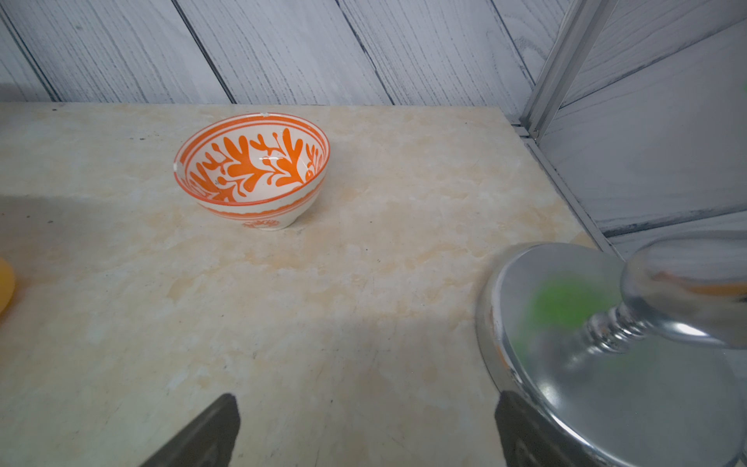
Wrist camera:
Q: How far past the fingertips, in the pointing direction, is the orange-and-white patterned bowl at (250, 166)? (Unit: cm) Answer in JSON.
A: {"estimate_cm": 17.8}
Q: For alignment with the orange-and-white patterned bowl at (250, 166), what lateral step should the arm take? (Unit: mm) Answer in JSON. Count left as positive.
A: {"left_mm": 110}
